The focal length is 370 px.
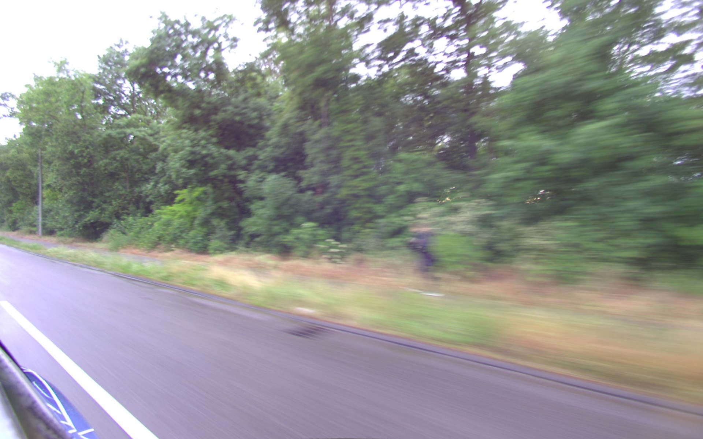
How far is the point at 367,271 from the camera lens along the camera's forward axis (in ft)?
38.7

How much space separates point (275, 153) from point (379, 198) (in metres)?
7.86

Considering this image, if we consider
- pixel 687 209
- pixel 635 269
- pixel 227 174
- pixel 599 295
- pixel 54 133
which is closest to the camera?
pixel 599 295

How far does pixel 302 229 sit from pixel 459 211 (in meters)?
6.72

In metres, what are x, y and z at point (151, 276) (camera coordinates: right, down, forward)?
(-5.96, 1.73, 11.21)

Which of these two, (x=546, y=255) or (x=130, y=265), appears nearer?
(x=546, y=255)

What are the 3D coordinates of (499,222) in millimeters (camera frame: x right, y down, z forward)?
(5169, 156, 12281)

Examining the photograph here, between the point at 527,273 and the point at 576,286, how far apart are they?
3.50ft

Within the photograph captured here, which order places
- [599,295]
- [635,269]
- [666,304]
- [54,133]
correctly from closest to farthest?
1. [666,304]
2. [599,295]
3. [635,269]
4. [54,133]

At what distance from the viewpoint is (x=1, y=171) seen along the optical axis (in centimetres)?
5806

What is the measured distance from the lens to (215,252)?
18454 millimetres

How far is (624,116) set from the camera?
995cm

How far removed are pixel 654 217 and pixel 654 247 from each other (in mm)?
686

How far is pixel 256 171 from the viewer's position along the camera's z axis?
2124 centimetres

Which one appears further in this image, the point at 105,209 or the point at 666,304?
the point at 105,209

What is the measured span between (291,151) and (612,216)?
2015 centimetres

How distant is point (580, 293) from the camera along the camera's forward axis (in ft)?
25.9

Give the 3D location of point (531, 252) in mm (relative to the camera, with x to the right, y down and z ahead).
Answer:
(5262, 949, 10399)

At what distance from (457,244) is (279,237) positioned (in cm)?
886

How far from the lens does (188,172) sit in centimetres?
1935

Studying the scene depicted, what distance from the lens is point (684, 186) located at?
35.1 ft

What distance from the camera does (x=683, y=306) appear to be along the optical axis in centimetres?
661
